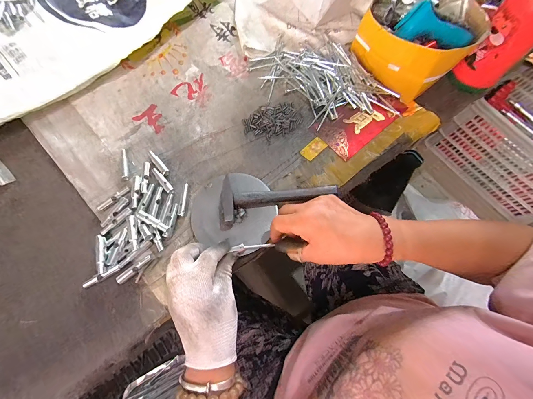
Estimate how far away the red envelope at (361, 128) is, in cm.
43.3
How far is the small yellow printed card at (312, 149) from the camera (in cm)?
41.6
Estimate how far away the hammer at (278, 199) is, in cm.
37.3
